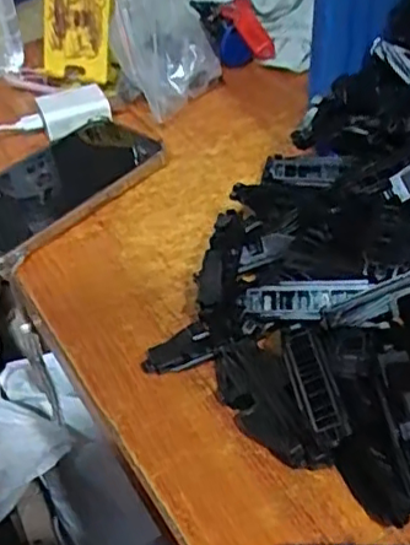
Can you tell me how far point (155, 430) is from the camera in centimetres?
34.3

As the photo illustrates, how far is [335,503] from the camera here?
1.013 ft

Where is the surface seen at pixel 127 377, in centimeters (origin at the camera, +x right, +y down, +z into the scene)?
(-4.2, 5.7, 36.9)

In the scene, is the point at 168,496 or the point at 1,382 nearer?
the point at 168,496

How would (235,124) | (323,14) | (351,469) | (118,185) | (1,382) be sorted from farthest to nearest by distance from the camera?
(1,382), (235,124), (118,185), (323,14), (351,469)

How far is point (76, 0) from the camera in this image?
58.1 cm

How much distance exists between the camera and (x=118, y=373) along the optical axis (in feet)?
1.216

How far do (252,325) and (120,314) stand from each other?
0.089 m

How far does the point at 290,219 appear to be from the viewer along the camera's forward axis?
1.436 ft

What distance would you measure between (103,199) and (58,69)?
0.183m

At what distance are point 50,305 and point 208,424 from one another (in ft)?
0.450

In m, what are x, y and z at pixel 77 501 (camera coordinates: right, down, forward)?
(-0.155, 0.278, 0.807)

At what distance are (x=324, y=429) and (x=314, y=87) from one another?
0.249 meters

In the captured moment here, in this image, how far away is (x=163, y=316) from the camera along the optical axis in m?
0.404

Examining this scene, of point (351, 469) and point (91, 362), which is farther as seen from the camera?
point (91, 362)

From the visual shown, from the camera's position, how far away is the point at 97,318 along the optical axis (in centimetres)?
40.5

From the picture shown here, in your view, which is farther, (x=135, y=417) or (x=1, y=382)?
(x=1, y=382)

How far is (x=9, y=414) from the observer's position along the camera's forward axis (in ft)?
2.348

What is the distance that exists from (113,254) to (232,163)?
130 millimetres

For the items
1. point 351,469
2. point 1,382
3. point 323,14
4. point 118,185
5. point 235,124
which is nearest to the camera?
point 351,469

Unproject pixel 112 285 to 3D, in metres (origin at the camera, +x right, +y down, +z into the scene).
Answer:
(-0.058, 0.009, 0.432)

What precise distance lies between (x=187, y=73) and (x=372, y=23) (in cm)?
15.8

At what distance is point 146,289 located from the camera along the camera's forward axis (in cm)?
42.8
